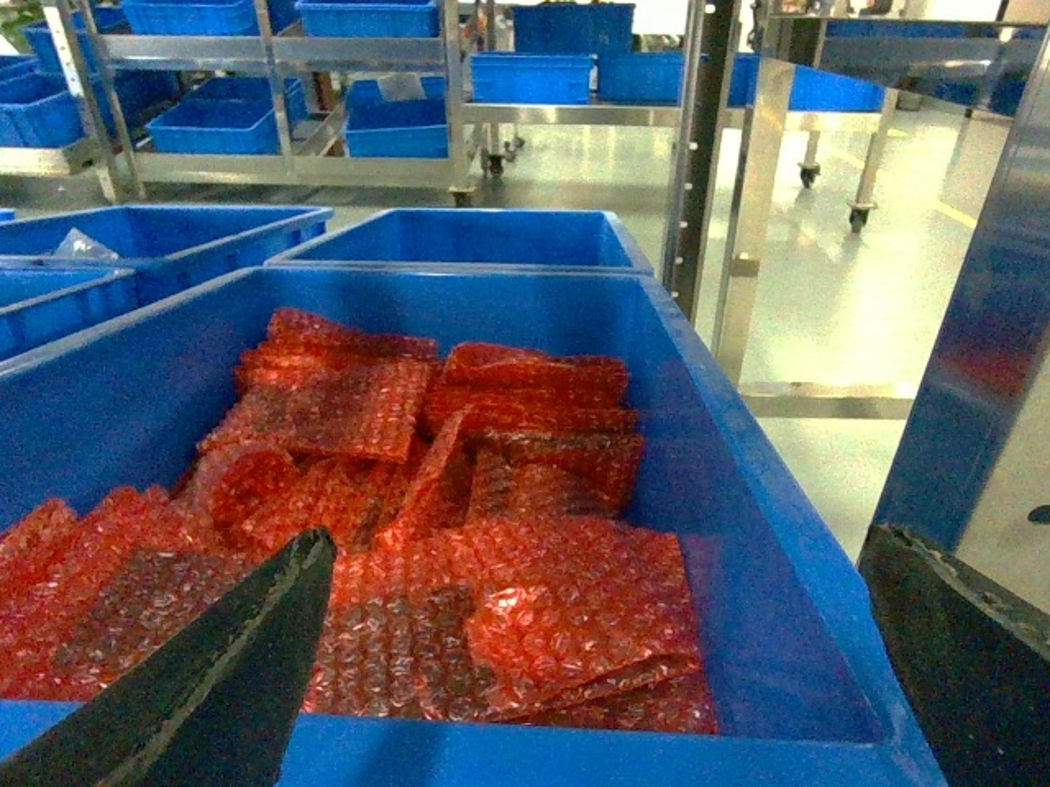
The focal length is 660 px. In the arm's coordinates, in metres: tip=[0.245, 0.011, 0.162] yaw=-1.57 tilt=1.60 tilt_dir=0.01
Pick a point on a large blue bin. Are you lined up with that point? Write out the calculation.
Large blue bin: pixel (840, 700)
Spot straight below the gripper: (578, 759)
Error right in the image ≈ 0.060 m
Error up in the image ≈ 0.023 m
Image right, in the arm's axes = (cos(yaw), sin(yaw)) = (cos(-1.57), sin(-1.57)) = (0.001, -1.000)
Image up, in the arm's axes = (-sin(yaw), cos(yaw)) = (1.000, 0.001)
Move = error right × image right + error up × image up = 0.060 × (0.001, -1.000) + 0.023 × (1.000, 0.001) = (0.023, -0.060) m
Target = tip + move = (0.245, 0.011) + (0.023, -0.060) = (0.268, -0.049) m
Length of the move = √(0.023² + (-0.060)²) = 0.064 m
Lined up (within 0.02 m)? 0.064 ≥ 0.02, so no
